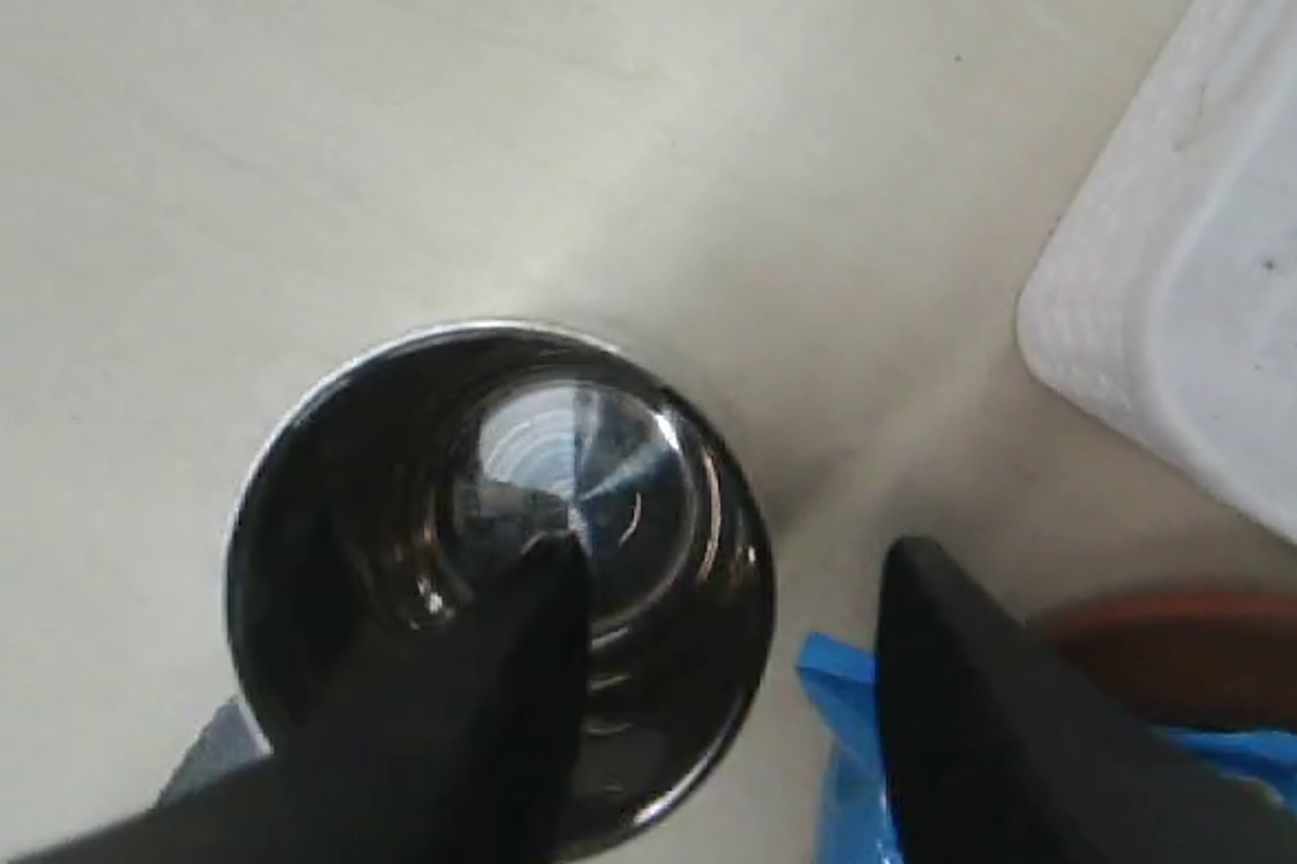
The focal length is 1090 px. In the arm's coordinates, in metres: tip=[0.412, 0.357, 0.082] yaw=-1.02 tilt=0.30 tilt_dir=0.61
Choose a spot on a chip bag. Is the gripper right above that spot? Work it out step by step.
Chip bag: pixel (851, 807)
Spot straight below the gripper: (713, 510)
Error right in the image: about 0.024 m
Error up in the image: about -0.047 m
Image right, in the arm's axes = (cos(yaw), sin(yaw)) = (cos(-1.02), sin(-1.02)) = (0.523, -0.852)
Image up, in the arm's axes = (-sin(yaw), cos(yaw)) = (0.852, 0.523)
Move = error right * image right + error up * image up = 0.024 * (0.523, -0.852) + (-0.047) * (0.852, 0.523) = (-0.027, -0.045) m
Goal = tip + move = (0.412, 0.357) + (-0.027, -0.045) = (0.385, 0.312) m
Length of the move = sqrt((-0.027)^2 + (-0.045)^2) = 0.052 m
Lined up (within 0.02 m)? 0.052 >= 0.02, so no
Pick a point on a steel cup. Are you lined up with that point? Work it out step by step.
Steel cup: pixel (555, 454)
Spot straight below the gripper: (713, 510)
Error right in the image: about -0.028 m
Error up in the image: about 0.009 m
Image right, in the arm's axes = (cos(yaw), sin(yaw)) = (cos(-1.02), sin(-1.02)) = (0.523, -0.852)
Image up, in the arm's axes = (-sin(yaw), cos(yaw)) = (0.852, 0.523)
Move = error right * image right + error up * image up = -0.028 * (0.523, -0.852) + 0.009 * (0.852, 0.523) = (-0.007, 0.029) m
Goal = tip + move = (0.412, 0.357) + (-0.007, 0.029) = (0.405, 0.386) m
Length of the move = sqrt((-0.007)^2 + 0.029^2) = 0.030 m
Lined up (within 0.02 m)? 0.030 >= 0.02, so no
